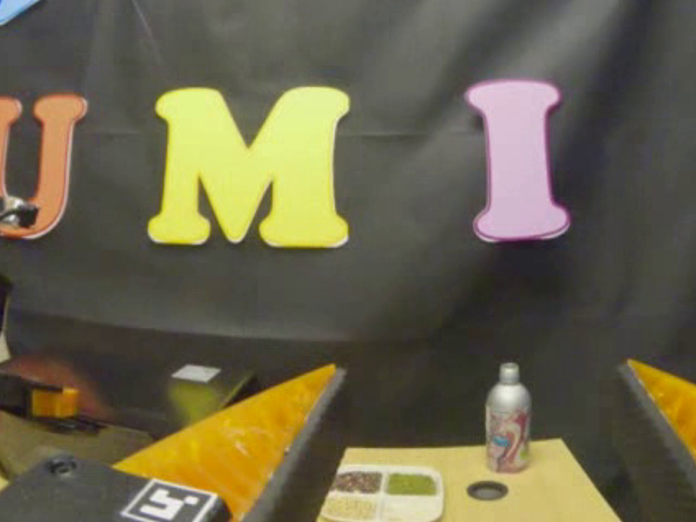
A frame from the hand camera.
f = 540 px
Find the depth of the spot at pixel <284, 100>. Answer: 34.2 inches
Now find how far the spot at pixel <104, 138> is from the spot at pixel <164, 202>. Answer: 7.5 inches
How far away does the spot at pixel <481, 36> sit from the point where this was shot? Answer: 32.2 inches
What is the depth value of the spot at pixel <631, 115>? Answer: 32.2 inches
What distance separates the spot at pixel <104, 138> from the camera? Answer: 35.4 inches
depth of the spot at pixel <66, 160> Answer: 35.6 inches
